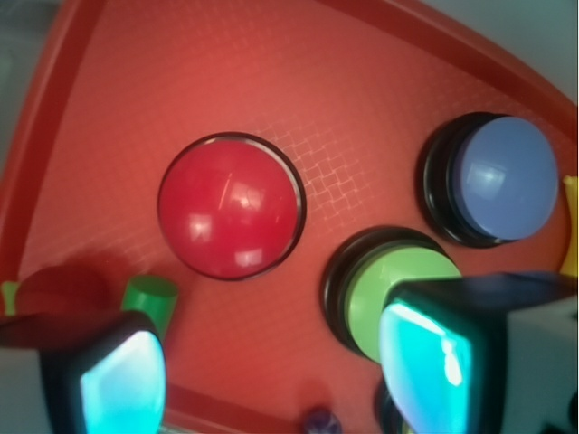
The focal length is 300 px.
object width the red button: 78 millimetres.
depth of the red button: 148 millimetres.
